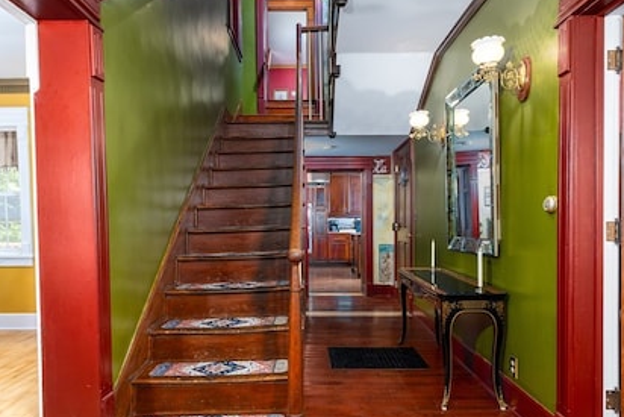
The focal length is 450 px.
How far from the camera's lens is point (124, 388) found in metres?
2.18

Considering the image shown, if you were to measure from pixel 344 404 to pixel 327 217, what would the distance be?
27.2 feet

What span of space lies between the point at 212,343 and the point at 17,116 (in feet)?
13.1

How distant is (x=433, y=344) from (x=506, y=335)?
56.6 inches

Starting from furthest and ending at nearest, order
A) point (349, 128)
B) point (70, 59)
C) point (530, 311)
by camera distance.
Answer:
point (349, 128), point (530, 311), point (70, 59)

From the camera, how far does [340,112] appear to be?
5.36 meters

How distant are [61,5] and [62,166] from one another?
64 centimetres

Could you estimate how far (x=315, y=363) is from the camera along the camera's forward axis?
3544 millimetres

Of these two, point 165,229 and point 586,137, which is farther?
point 165,229

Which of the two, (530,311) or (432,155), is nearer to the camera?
(530,311)

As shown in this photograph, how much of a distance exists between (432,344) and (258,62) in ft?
15.1

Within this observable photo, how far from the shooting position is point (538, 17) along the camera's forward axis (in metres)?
2.41

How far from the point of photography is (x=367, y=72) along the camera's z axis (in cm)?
490

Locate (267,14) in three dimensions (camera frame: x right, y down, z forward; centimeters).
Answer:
(-68, -289, 701)

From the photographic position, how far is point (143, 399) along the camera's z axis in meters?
2.25

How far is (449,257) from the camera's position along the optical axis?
393cm

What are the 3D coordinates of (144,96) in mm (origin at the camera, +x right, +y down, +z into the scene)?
(-978, -646, 2661)

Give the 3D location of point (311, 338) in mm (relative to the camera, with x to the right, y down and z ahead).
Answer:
(-10, 1279, 4332)

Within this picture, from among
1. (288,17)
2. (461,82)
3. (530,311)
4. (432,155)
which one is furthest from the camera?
(288,17)

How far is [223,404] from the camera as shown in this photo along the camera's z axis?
2.27 meters

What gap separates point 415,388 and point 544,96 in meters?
1.95

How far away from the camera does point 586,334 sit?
2029 mm
